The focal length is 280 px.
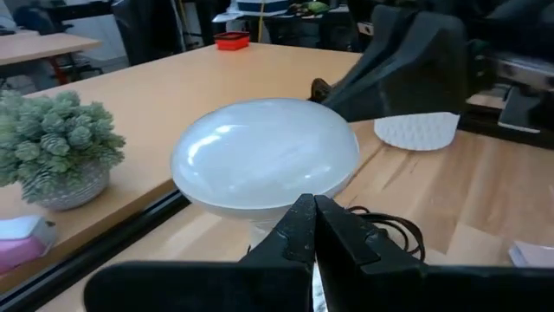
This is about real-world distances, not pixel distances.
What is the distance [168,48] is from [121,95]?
130.69 inches

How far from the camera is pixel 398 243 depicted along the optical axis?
0.281m

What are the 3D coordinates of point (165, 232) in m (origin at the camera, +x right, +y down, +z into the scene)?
(-0.127, 0.082, 0.311)

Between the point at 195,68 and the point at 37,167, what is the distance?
69.7 cm

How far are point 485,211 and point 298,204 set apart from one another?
311 millimetres

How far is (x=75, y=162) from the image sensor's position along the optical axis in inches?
12.42

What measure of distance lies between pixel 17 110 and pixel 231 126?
31.2 cm

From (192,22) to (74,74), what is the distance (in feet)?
4.965

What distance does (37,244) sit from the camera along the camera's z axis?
0.948ft

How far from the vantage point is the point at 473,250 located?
268mm

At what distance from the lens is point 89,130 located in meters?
0.311

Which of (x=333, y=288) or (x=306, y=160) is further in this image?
(x=306, y=160)

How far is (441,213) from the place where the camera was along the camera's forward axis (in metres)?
0.311

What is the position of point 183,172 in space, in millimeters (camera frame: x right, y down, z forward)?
(-41, 6, 120)

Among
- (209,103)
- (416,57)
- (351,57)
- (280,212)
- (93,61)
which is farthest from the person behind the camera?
(93,61)

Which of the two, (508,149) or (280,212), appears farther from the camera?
(508,149)

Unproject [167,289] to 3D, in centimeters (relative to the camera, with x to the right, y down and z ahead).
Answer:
(-1.4, 1.6, 3.5)

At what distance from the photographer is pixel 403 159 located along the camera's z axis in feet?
1.317

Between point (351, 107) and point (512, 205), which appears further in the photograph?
point (512, 205)

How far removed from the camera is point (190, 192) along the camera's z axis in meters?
0.115

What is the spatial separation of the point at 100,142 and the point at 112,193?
0.082 metres

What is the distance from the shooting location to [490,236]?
281 mm

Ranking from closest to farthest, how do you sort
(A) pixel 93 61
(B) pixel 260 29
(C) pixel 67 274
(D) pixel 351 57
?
1. (C) pixel 67 274
2. (D) pixel 351 57
3. (B) pixel 260 29
4. (A) pixel 93 61
